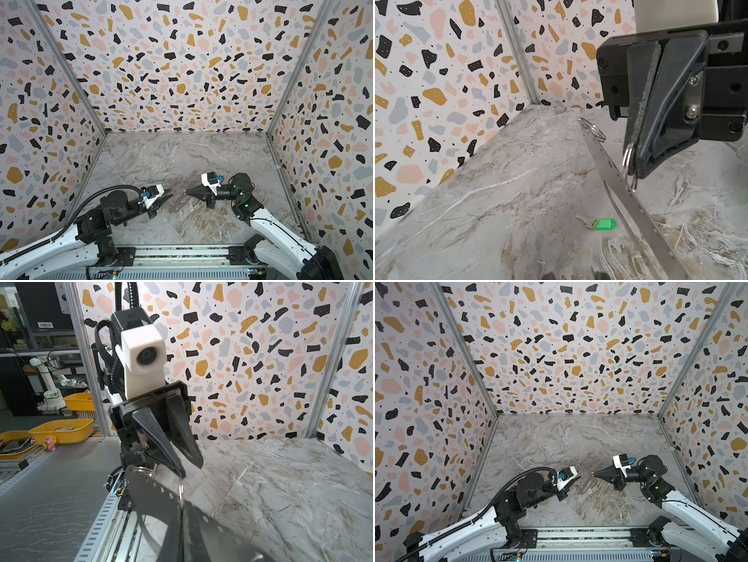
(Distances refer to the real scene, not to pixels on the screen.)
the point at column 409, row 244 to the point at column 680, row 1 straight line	24.5 in
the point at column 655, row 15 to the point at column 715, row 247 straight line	14.0 in
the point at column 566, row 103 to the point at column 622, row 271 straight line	25.9 in
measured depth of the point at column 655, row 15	6.2 in
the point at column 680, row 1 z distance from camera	5.6 in
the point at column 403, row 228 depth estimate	22.3 in
